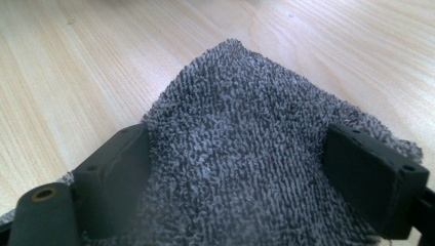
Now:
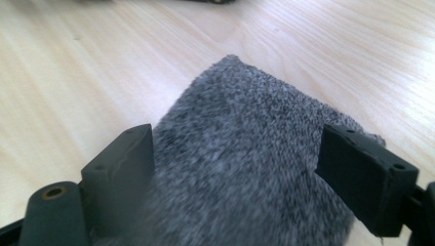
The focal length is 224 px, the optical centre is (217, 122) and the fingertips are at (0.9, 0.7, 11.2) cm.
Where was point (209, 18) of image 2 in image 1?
[214, 3]
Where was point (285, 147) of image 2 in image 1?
[291, 153]
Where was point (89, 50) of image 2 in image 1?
[81, 36]
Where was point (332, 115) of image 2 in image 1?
[352, 115]
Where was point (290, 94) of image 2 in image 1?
[301, 88]
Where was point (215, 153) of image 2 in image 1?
[203, 155]
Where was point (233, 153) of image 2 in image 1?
[224, 156]
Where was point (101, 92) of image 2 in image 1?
[89, 81]
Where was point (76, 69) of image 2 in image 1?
[65, 54]
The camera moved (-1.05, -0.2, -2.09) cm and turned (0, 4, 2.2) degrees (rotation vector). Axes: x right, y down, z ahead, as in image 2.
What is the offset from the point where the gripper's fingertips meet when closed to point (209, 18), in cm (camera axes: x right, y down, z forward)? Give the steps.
Same point in image 1: (214, 3)
Lens distortion: small
Without the rotation = (214, 3) rotated by (0, -4, -2.2) degrees = (194, 3)
Disparity in x = 194 - 209 = -15 px
Pixels from centre = 194 - 217 = -23 px
Depth = (focal length * move right - pixels from centre * move ahead) / disparity = (224 * (-1.05) - (-23) * (-2.09)) / (-15) = (-235.2 - 48.07) / (-15) = -283.27 / (-15) = 18.9 cm
Right of the camera = (x - centre x) * depth / focal length = (209 - 217) * 18.9 / 224 = -0.7 cm
Down from the camera = (y - centre y) * depth / focal length = (18 - 122) * 18.9 / 224 = -8.8 cm
From the fingertips = (right, down, depth) - fingertips = (-0.7, -8.8, 18.9) - (0.9, 0.7, 11.2) = (-1.6, -9.5, 7.7) cm
Between the fingers? no
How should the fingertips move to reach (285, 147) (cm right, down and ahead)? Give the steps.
Same point in image 1: (291, 153)
Lens distortion: small
Without the rotation = (291, 153) rotated by (0, -4, -2.2) degrees = (275, 150)
Disparity in x = 275 - 285 = -10 px
Pixels from centre = 275 - 217 = 58 px
Depth = (focal length * move right - pixels from centre * move ahead) / disparity = (224 * (-1.05) - 58 * (-2.09)) / (-10) = (-235.2 - (-121.22)) / (-10) = -113.98 / (-10) = 11.4 cm
Right of the camera = (x - centre x) * depth / focal length = (285 - 217) * 11.4 / 224 = 3.5 cm
Down from the camera = (y - centre y) * depth / focal length = (147 - 122) * 11.4 / 224 = 1.3 cm
From the fingertips = (right, down, depth) - fingertips = (3.5, 1.3, 11.4) - (0.9, 0.7, 11.2) = (2.6, 0.6, 0.2) cm
Between the fingers? maybe
